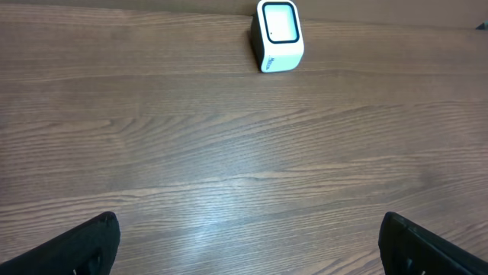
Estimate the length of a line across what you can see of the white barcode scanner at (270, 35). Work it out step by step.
Actual size: about 10.3 cm
Endpoints: (251, 39), (300, 31)
Size in pixels = sqrt((300 - 251)^2 + (39 - 31)^2) = 50 px
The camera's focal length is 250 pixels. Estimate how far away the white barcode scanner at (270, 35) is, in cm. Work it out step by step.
Depth = focal length * actual size / size in pixels = 250 * 10.3 / 50 = 51.5 cm
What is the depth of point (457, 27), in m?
0.77
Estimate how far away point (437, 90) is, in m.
0.64
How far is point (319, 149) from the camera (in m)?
0.49
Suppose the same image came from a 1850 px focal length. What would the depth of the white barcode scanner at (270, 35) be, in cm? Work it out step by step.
Depth = focal length * actual size / size in pixels = 1850 * 10.3 / 50 = 381.1 cm
